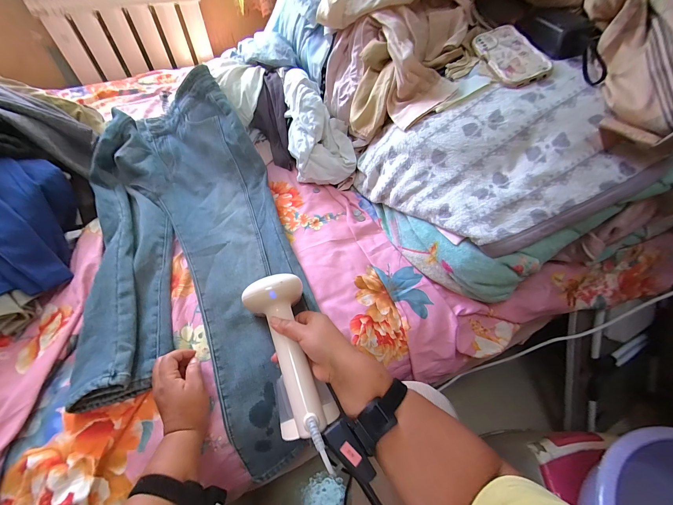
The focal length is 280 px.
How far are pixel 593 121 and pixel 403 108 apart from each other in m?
0.33

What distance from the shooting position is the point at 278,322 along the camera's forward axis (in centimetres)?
40.7

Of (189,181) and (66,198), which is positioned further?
(189,181)

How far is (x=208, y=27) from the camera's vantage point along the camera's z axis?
1346mm

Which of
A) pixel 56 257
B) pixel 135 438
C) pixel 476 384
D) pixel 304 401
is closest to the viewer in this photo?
pixel 304 401

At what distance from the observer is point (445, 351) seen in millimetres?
531

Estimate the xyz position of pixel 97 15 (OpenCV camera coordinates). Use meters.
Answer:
(-0.973, -0.966, 1.155)

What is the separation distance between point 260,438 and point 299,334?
0.642 feet

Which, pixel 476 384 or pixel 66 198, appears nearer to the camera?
pixel 66 198

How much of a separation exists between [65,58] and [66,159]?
97.4 cm

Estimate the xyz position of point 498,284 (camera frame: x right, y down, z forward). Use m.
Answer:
(0.264, 0.052, 0.460)

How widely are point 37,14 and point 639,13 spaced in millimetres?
1834

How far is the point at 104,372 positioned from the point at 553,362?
1169 millimetres

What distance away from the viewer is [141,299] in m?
0.52

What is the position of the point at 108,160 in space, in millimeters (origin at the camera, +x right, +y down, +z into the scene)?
(-543, -220, 676)

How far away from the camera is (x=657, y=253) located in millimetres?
647

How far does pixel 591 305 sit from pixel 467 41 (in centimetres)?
63.2

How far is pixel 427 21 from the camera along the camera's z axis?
0.62 metres

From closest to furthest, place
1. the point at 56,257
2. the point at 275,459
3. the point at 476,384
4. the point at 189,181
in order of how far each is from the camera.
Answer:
the point at 275,459 → the point at 56,257 → the point at 189,181 → the point at 476,384

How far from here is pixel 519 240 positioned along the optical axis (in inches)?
16.81

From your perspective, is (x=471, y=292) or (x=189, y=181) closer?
(x=471, y=292)

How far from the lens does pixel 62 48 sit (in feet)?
3.84

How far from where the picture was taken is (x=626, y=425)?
3.237 ft
